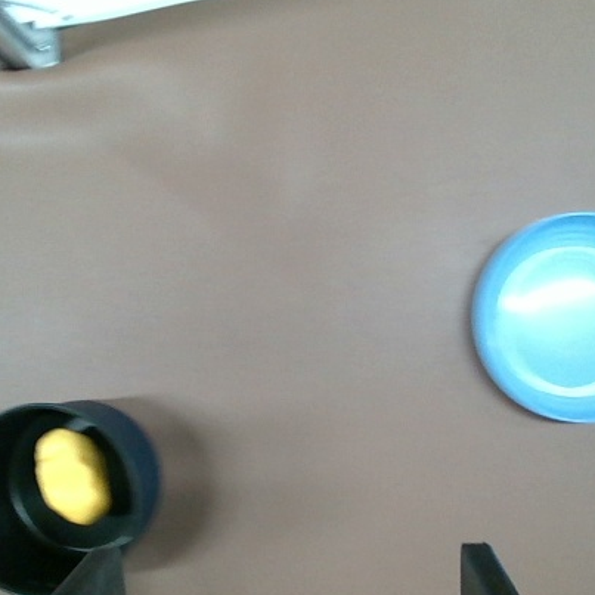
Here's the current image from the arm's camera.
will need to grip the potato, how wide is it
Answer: 0.060 meters.
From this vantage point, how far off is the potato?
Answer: 0.527 meters.
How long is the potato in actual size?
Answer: 0.091 meters.
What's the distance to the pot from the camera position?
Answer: 0.507 meters.
